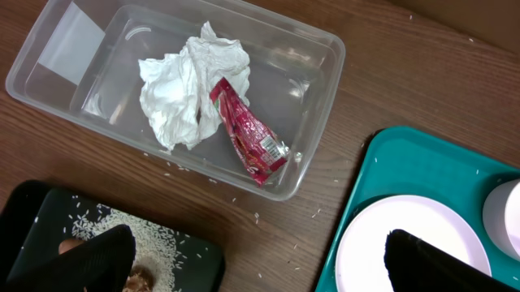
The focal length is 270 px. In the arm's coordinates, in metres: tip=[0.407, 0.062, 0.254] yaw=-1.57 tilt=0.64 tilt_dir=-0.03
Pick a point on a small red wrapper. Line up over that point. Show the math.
Small red wrapper: at (262, 152)
Spot straight below the gripper: (254, 208)
Error right in the image ≈ 0.009 m
Error up in the image ≈ 0.072 m
Image right, in the arm's axes = (cos(yaw), sin(yaw)) = (cos(-1.57), sin(-1.57)) = (0.001, -1.000)
Image up, in the arm's axes = (-sin(yaw), cos(yaw)) = (1.000, 0.001)
Move = error right × image right + error up × image up = 0.009 × (0.001, -1.000) + 0.072 × (1.000, 0.001) = (0.072, -0.009) m
Target = tip + move = (0.407, 0.062) + (0.072, -0.009) = (0.479, 0.053) m
Length of the move = √(0.072² + (-0.009)²) = 0.073 m
Already lined up (within 0.02 m)? 0.073 ≥ 0.02, so no
